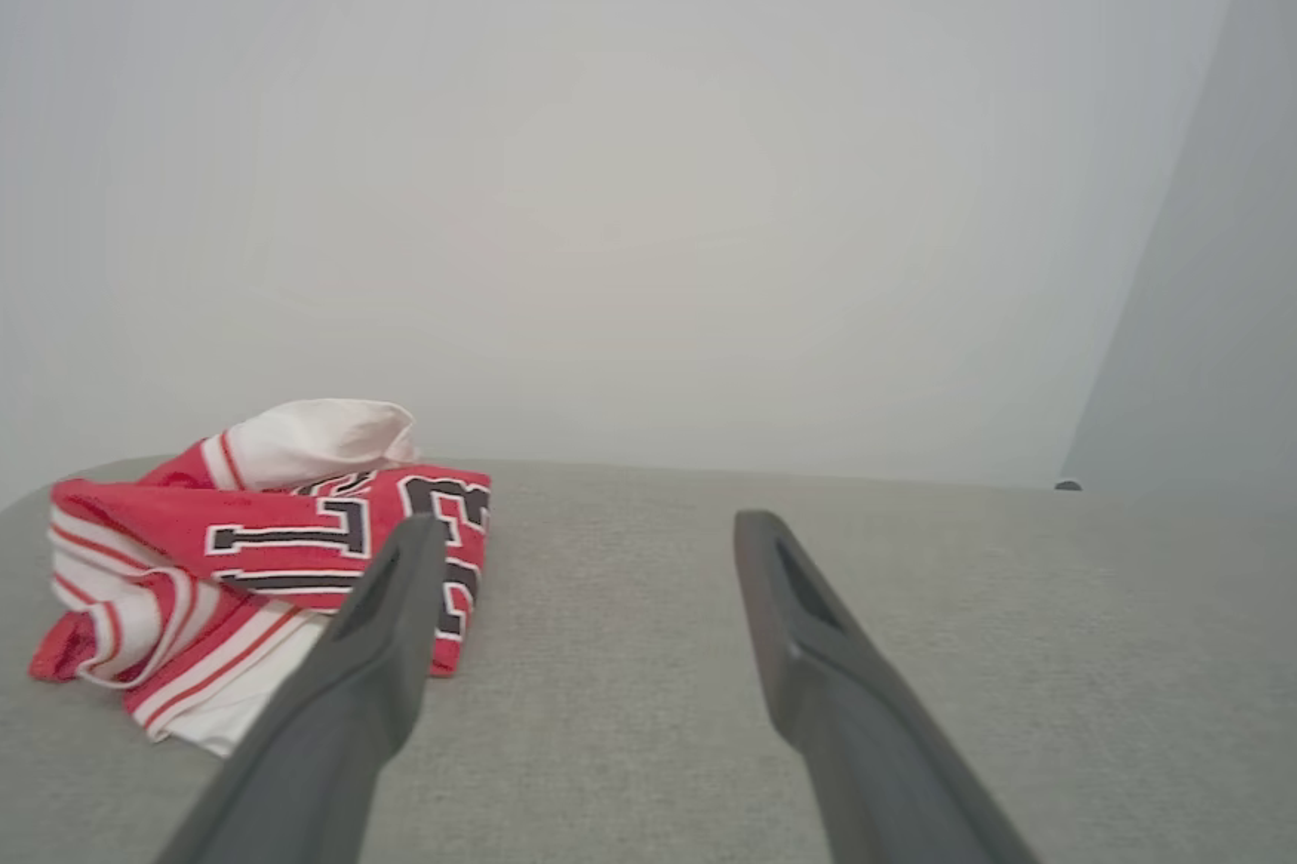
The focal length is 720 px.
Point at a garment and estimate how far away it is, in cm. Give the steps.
Pixel: (217, 550)
Endpoints: (36, 656), (488, 497)
Size in pixels = sqrt((488 - 36)^2 + (656 - 497)^2) = 479 px
Real size: about 21.4 cm
Distance = focal length * real size / size in pixels = 720 * 21.4 / 479 = 32.2 cm
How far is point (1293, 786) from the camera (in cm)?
28.7
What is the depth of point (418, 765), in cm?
27.4
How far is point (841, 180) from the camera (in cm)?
65.9
